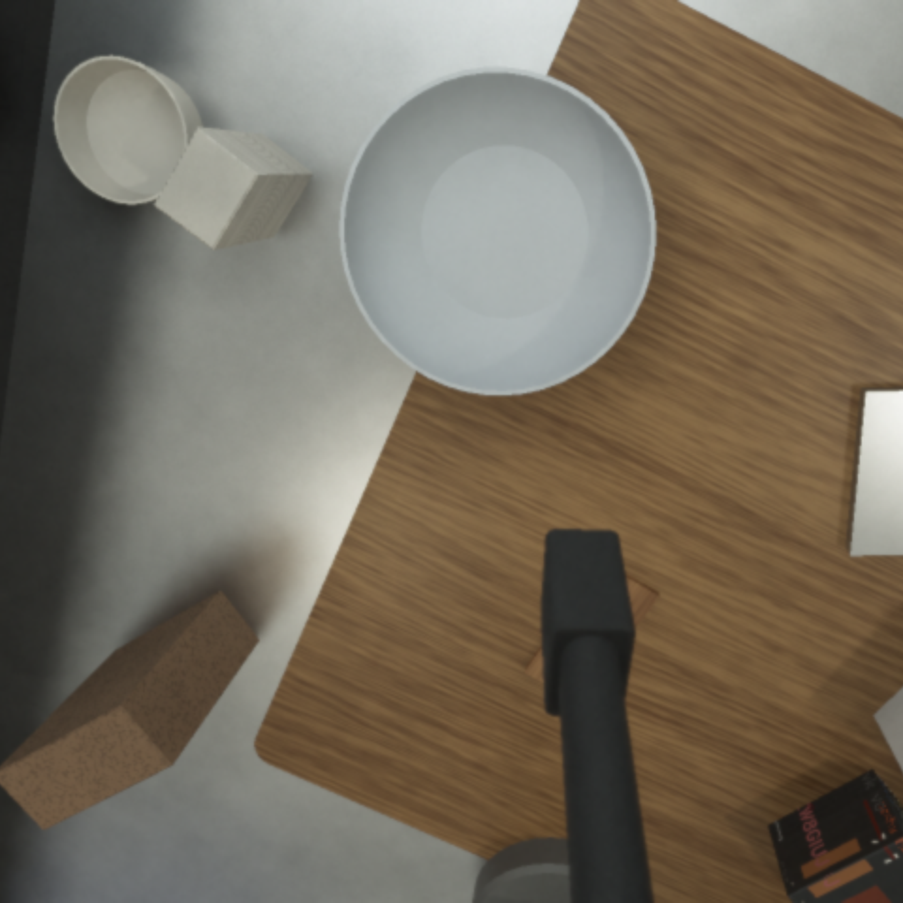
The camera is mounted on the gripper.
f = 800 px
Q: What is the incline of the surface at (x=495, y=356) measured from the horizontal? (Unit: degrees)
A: 45 deg
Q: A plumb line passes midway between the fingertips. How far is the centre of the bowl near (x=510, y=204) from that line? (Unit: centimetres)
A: 3.6 cm
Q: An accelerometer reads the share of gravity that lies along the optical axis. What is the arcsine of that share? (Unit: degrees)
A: 68 deg
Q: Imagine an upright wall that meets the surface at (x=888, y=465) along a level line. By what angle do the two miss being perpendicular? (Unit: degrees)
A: 0 deg
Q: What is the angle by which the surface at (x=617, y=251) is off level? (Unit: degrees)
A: 42 deg
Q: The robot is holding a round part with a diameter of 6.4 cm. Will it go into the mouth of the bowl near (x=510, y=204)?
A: Yes
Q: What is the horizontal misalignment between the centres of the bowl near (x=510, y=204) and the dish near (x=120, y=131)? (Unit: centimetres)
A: 15.0 cm
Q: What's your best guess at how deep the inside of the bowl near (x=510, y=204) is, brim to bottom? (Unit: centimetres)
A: 3.3 cm
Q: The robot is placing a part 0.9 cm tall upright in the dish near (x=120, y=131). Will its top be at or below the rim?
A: Yes
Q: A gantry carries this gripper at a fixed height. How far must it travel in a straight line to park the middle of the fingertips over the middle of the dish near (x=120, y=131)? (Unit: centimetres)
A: 14.3 cm
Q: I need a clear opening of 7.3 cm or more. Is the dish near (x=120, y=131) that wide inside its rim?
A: No
